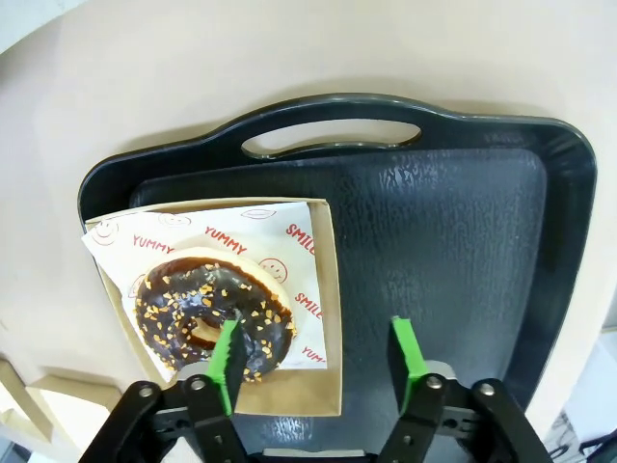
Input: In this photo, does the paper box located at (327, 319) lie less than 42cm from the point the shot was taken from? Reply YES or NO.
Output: YES
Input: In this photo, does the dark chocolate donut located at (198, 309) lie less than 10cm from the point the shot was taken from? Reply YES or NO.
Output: NO
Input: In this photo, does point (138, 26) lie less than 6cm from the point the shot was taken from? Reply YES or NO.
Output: NO
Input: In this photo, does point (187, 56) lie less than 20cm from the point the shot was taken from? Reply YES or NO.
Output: YES
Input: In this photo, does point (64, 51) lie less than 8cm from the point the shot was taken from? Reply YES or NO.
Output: NO
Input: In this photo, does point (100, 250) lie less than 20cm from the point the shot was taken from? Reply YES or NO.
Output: YES
